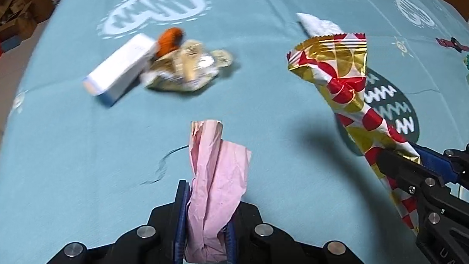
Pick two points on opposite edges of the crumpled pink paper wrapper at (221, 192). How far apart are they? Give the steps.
True span ≈ 2.1 cm
Edge pixels: (191, 191), (245, 193)
Span in the image = √((245 - 191)² + (193 - 191)²) = 54 px
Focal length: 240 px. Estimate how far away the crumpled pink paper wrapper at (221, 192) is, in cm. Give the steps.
Distance from the camera = focal length × true span / span in the image = 240 × 2.1 / 54 = 9.3 cm
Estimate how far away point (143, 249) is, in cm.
6.8
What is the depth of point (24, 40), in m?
1.574
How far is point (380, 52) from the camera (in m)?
0.274
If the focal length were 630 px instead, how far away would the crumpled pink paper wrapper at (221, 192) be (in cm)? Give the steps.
Distance from the camera = focal length × true span / span in the image = 630 × 2.1 / 54 = 24.5 cm
